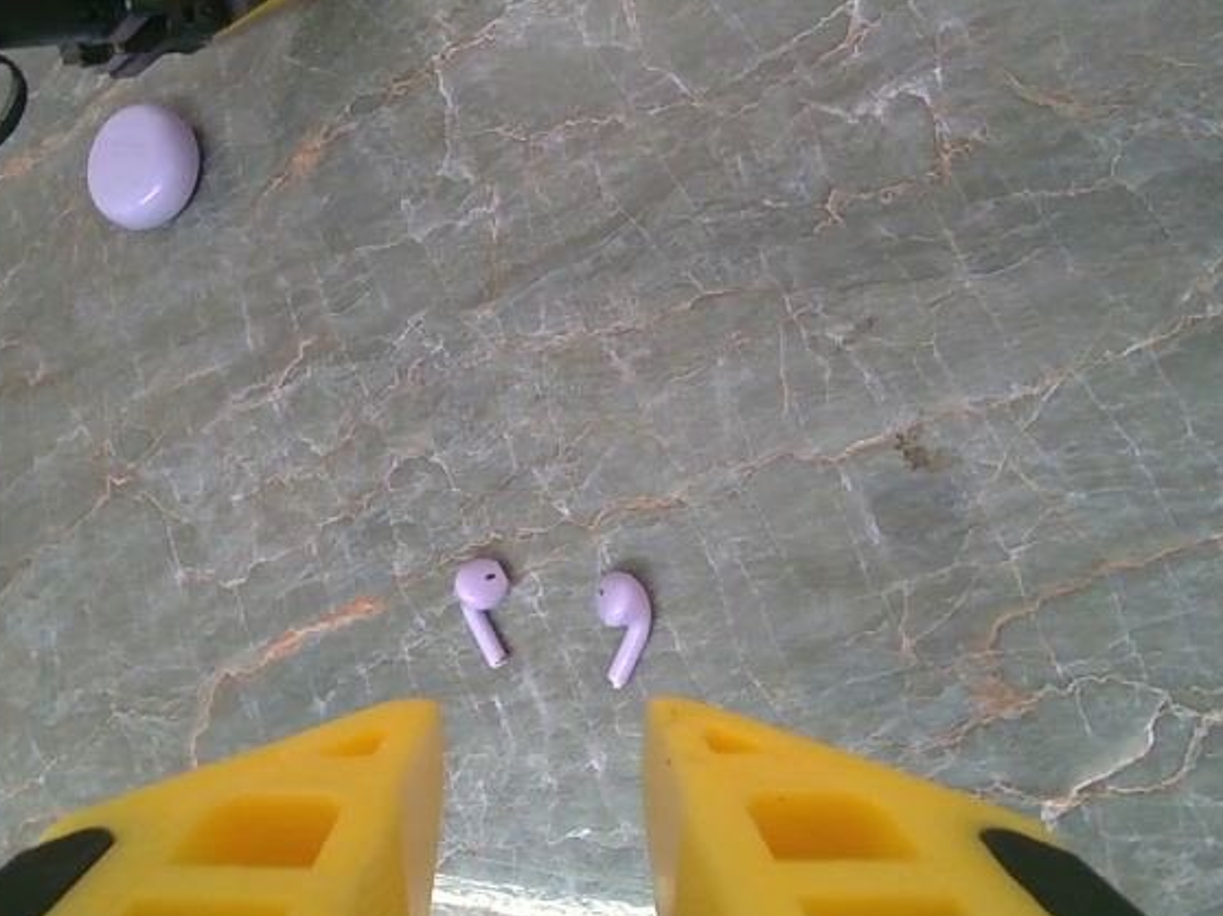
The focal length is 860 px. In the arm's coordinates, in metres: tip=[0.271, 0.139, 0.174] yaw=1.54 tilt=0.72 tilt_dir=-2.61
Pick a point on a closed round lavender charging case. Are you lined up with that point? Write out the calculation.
Closed round lavender charging case: pixel (143, 165)
Spot straight below the gripper: (785, 613)
Gap right in the image ≈ -0.230 m
Gap up in the image ≈ 0.161 m
Image right, in the arm's axes = (cos(yaw), sin(yaw)) = (cos(1.54), sin(1.54)) = (0.031, 1.000)
Image up, in the arm's axes = (-sin(yaw), cos(yaw)) = (-1.000, 0.031)
Move = gap right × image right + gap up × image up = -0.230 × (0.031, 1.000) + 0.161 × (-1.000, 0.031) = (-0.168, -0.225) m
Target = tip + move = (0.271, 0.139) + (-0.168, -0.225) = (0.103, -0.086) m
Distance to move = √((-0.168)² + (-0.225)²) = 0.281 m
Lined up (within 0.02 m)? 0.281 ≥ 0.02, so no
